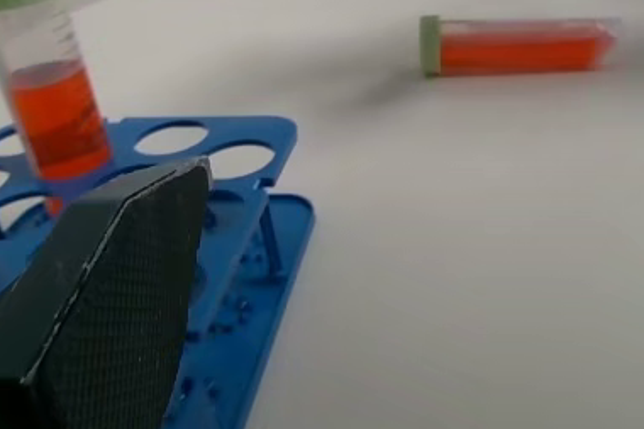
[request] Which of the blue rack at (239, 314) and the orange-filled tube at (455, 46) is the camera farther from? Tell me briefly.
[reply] The orange-filled tube is further.
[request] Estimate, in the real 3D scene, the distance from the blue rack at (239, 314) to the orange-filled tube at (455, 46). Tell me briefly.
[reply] Just about 213 mm.
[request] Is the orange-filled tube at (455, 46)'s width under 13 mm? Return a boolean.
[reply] false
